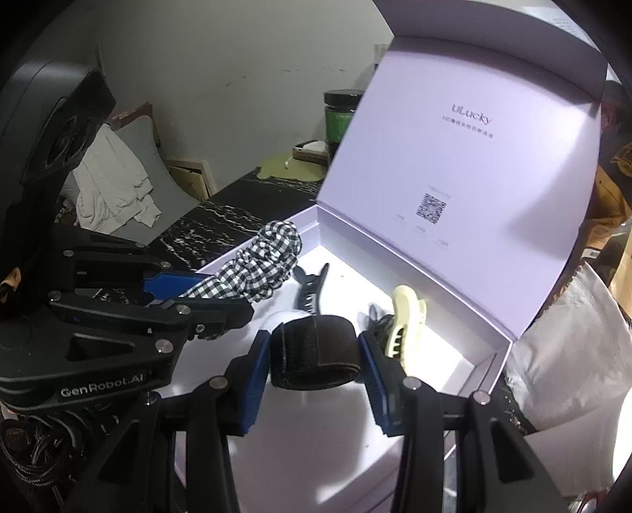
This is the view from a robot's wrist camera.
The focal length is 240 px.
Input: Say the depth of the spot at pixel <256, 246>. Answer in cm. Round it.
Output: 14
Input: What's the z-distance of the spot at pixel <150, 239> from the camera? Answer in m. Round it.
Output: 0.75
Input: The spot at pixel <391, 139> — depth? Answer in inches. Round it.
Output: 7
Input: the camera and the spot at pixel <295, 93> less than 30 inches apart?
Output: yes
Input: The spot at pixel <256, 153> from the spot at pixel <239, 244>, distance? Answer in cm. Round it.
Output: 43
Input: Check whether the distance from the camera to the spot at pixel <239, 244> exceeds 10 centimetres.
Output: yes
